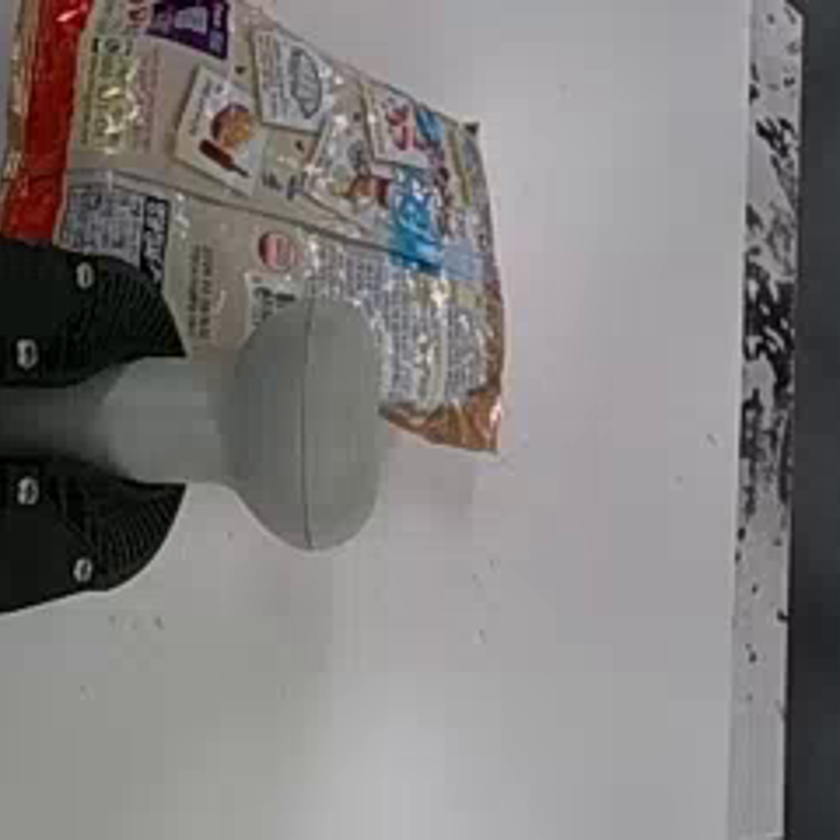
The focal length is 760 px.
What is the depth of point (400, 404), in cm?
30.6
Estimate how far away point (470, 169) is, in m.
0.36
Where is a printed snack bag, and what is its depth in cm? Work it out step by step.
Pixel: (218, 159)
Edges: (11, 100), (497, 281)
Size in the image = sqrt((497 - 11)^2 + (281 - 100)^2) = 519 px
Actual size: about 20.2 cm
Depth = focal length * actual size / size in the image = 760 * 20.2 / 519 = 29.6 cm
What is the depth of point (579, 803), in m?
0.41
